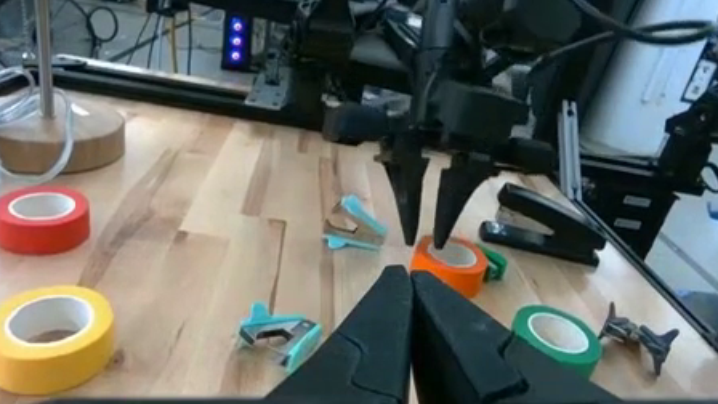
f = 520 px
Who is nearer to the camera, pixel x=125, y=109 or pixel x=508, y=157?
pixel x=508, y=157

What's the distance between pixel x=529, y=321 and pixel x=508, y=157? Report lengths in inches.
5.0

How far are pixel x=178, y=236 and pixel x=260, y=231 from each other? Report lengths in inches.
2.6

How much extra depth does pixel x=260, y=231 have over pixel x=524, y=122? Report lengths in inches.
2.4

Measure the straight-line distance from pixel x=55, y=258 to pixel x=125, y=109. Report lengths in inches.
12.0

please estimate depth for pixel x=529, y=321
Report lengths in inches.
14.6

